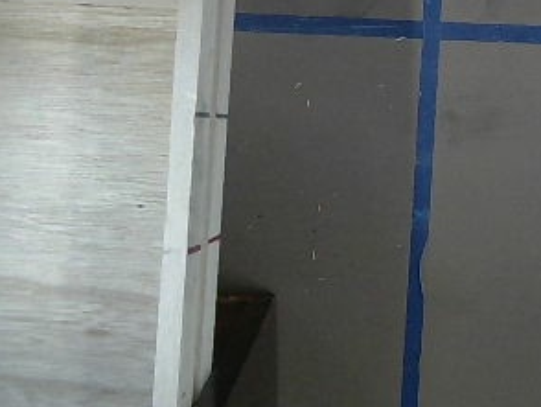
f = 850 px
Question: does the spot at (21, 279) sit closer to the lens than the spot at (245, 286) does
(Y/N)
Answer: Y

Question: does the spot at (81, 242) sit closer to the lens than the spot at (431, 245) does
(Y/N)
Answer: Y

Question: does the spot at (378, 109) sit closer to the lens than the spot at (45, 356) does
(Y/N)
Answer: N

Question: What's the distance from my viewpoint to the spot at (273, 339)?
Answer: 19.9 inches

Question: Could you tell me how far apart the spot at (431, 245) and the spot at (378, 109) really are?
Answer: 3.3 inches

